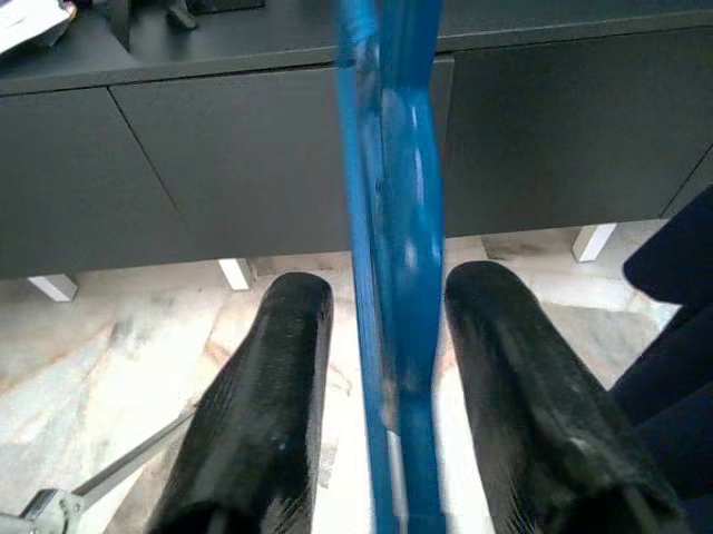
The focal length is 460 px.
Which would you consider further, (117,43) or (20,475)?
(20,475)

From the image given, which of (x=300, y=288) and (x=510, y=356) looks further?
(x=300, y=288)

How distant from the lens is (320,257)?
0.993m

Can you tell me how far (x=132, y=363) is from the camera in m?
0.880

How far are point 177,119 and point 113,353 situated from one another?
594 mm

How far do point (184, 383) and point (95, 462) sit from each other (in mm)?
188

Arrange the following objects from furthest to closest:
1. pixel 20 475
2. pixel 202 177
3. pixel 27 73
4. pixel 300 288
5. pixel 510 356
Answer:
pixel 20 475 > pixel 202 177 > pixel 27 73 > pixel 300 288 > pixel 510 356

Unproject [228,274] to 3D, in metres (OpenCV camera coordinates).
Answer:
(-0.268, 0.014, 0.914)

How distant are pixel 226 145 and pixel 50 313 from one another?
0.698 m

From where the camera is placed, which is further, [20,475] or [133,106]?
[20,475]

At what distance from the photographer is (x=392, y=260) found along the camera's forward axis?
0.081m

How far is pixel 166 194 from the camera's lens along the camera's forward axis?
23.94 inches

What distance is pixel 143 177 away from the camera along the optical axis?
0.580 m

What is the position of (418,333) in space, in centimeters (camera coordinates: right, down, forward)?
(1.0, 1.1, 7.8)

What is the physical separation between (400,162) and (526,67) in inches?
18.57

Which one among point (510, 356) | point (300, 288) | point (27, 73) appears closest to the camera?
point (510, 356)

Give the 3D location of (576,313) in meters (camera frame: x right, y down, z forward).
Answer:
(0.419, 0.089, 0.870)

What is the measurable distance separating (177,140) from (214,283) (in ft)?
1.616

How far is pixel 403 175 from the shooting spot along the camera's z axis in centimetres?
8.2

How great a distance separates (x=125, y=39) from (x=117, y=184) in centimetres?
18.9

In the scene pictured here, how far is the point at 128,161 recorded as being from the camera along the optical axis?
0.556m

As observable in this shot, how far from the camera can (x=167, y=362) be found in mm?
877

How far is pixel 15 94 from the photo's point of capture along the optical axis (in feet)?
1.543
